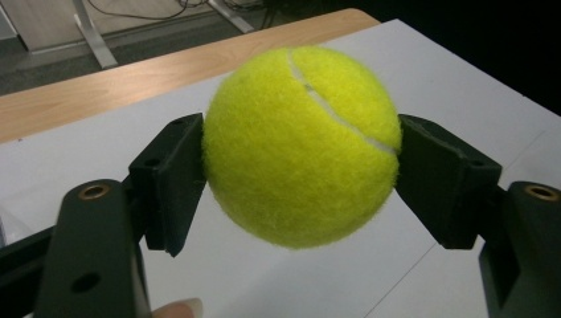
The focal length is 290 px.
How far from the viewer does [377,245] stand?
9.86 inches

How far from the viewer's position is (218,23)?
182.4cm

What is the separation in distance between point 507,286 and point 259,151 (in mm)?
70

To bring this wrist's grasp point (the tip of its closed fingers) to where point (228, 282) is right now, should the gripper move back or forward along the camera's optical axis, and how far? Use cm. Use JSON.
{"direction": "forward", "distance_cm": 10.6}

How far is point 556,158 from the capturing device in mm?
361

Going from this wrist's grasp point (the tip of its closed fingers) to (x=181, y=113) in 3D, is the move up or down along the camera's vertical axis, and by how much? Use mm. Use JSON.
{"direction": "up", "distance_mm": 46}

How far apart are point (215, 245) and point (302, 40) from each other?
390mm

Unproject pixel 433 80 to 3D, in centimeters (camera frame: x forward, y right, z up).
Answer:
(43.3, 23.2, 12.0)

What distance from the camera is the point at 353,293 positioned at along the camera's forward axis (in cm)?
22.3

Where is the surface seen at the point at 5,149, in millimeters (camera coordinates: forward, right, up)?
(259, -249, 9)

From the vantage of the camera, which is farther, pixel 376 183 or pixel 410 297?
pixel 410 297

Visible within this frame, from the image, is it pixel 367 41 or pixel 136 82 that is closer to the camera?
pixel 136 82

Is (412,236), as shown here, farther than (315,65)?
Yes

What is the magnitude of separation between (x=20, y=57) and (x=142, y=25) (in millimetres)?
611

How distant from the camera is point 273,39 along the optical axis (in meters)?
0.482

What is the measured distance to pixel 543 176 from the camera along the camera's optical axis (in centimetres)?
33.8

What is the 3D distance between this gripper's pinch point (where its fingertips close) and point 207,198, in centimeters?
16.8

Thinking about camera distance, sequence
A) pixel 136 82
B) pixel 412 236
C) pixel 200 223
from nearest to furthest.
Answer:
pixel 200 223, pixel 412 236, pixel 136 82

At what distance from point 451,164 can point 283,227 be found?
0.171ft

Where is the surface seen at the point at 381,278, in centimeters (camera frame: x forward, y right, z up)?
(23.3, 8.2, -9.7)

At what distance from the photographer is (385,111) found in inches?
3.56

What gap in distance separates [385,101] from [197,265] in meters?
0.188

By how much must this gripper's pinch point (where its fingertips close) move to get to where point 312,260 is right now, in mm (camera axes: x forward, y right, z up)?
(126, 22, -87)

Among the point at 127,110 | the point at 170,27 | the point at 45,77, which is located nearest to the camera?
the point at 127,110

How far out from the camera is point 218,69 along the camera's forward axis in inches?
16.16

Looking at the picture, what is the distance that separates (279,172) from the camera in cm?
8.3

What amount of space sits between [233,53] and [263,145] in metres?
0.397
